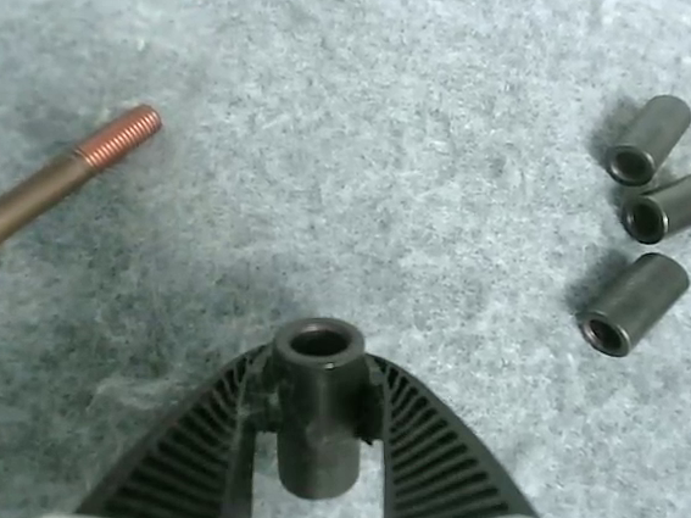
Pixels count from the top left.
The camera sees the bolt at (49, 194) at a depth of 15.7 cm.
Of point (588, 195) and the upright black sleeve at (311, 438), the shallower in depth is the upright black sleeve at (311, 438).
Judging by eye, point (1, 486) is 13.3 cm from the camera.
Point (567, 22) sits 23.2 cm from the camera.
Measured from the camera, point (165, 204) is 16.8 cm away.
From the lens, point (503, 502) is about 8.1 cm away.
The bolt at (49, 194) lies at a distance from point (503, 502) of about 14.2 cm.
